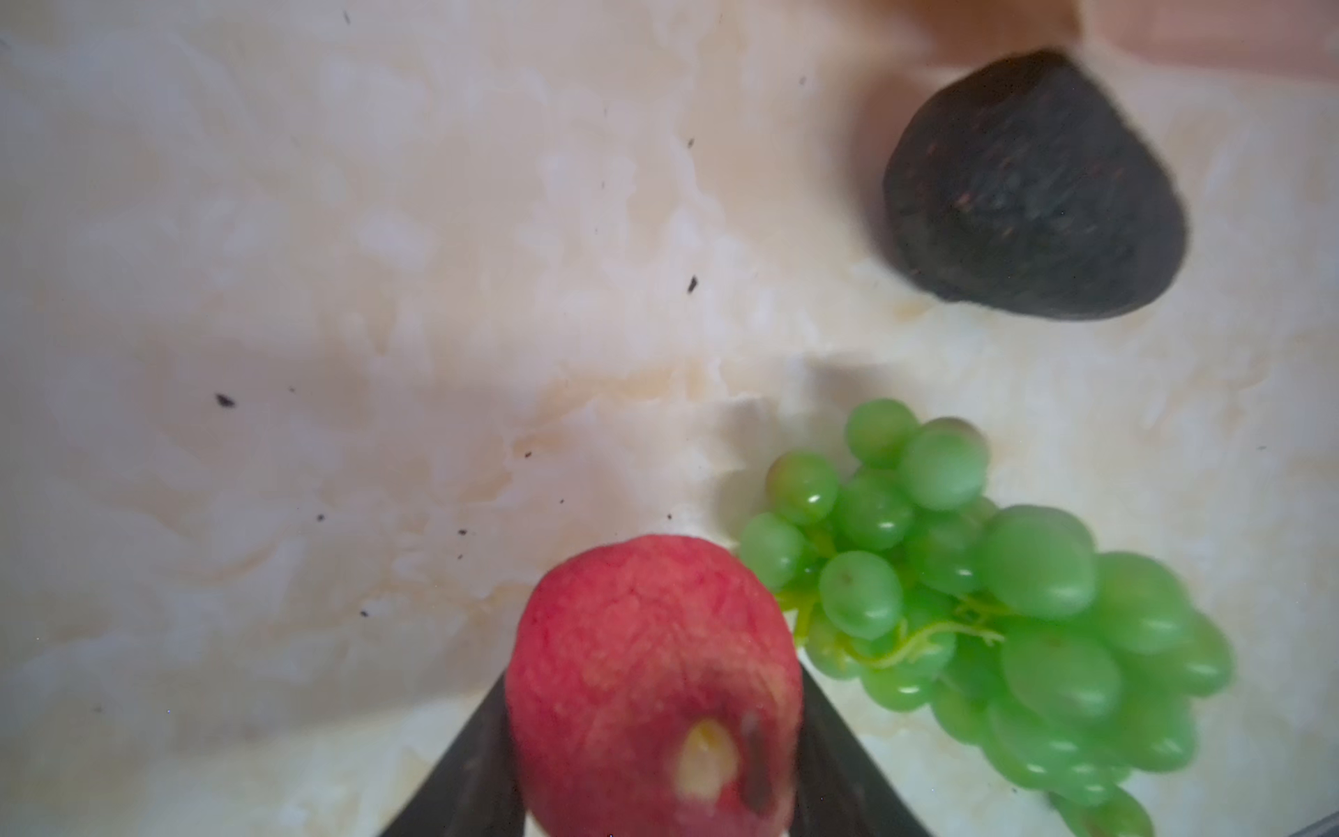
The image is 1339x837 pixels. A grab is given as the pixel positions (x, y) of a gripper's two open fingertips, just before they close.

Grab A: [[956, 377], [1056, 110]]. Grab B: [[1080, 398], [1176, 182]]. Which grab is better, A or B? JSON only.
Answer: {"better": "A", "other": "slips"}

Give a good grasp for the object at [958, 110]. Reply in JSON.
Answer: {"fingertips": [[941, 38], [947, 360]]}

